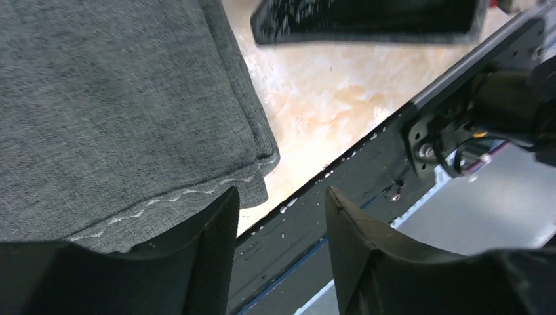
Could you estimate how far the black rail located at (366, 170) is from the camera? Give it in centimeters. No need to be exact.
26 centimeters

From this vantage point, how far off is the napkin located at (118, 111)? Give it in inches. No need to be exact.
6 inches

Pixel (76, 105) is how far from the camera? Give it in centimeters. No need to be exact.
14 centimeters

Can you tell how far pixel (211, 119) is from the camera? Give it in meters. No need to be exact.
0.17 meters

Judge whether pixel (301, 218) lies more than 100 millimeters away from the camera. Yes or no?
yes

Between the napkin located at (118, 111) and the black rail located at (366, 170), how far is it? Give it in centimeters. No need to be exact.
20 centimeters

